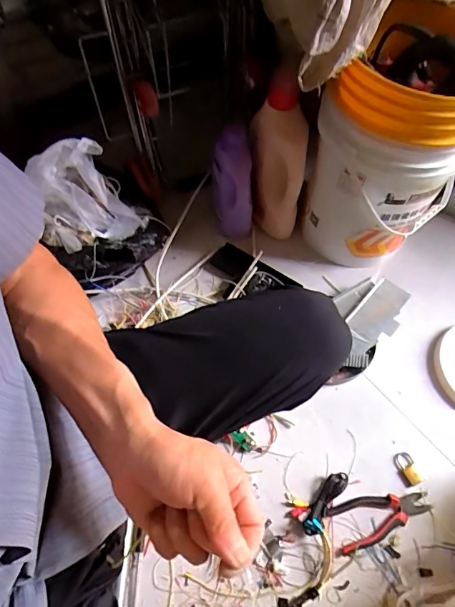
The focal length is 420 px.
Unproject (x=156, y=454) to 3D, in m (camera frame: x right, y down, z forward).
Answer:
(-0.052, 0.110, 0.304)

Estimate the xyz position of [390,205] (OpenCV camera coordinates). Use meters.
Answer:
(0.327, -0.198, 0.844)

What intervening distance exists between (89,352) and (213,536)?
0.584 ft

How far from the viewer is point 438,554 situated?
2.347 feet

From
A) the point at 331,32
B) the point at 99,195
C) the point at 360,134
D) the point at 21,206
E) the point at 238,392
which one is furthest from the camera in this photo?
the point at 99,195

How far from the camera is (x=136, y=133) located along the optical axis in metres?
0.93

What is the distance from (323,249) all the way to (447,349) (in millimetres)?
363

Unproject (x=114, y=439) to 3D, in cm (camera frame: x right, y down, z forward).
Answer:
(-8.9, 10.7, 33.0)

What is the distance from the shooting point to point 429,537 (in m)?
0.75

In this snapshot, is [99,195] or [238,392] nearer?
[238,392]

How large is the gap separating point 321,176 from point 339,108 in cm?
17.2

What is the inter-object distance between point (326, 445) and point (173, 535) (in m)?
0.57

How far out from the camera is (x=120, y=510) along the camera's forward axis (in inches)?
16.08

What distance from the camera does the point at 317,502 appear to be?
0.76 m

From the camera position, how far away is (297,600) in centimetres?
68.4

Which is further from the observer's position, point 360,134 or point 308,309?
point 360,134

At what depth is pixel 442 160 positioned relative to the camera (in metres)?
0.74

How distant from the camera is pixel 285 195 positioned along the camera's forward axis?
36.98 inches

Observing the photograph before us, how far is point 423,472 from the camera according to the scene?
0.79 metres

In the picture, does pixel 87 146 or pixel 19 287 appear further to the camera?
pixel 87 146

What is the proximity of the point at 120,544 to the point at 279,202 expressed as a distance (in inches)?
30.03

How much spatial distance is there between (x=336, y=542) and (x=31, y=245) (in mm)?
689

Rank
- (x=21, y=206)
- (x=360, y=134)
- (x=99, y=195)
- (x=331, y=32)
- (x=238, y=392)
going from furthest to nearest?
(x=99, y=195) > (x=360, y=134) > (x=331, y=32) > (x=238, y=392) > (x=21, y=206)
